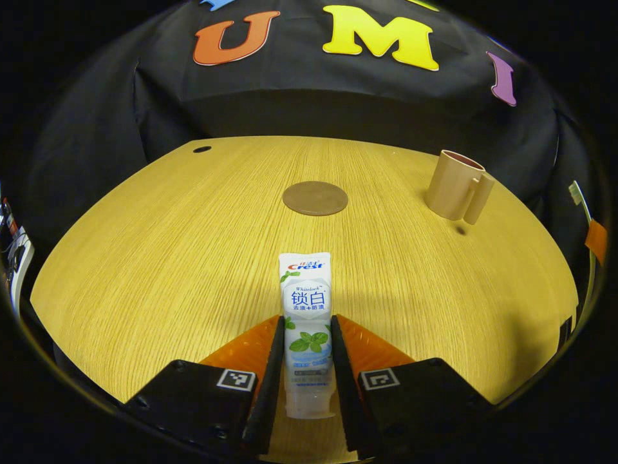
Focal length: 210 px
Prompt: how far past the spot at (219,209) is the spot at (237,90), depth-wise
Response: 6.7 inches.

Prompt: Who's closer to the camera, the spot at (425,203) or the spot at (340,101)?
Response: The spot at (425,203).

Prompt: Let me check the distance from the spot at (350,97) to the spot at (237,90).
Response: 12.4 inches.

Prompt: Please report the distance between the lens and the spot at (215,326).
Response: 5.3 inches.

Prompt: Say which is more distant from the camera: the spot at (350,97) or the spot at (472,290).
Response: The spot at (350,97).

Prompt: distance the spot at (340,101) and the spot at (425,203)
Response: 15.7 inches.

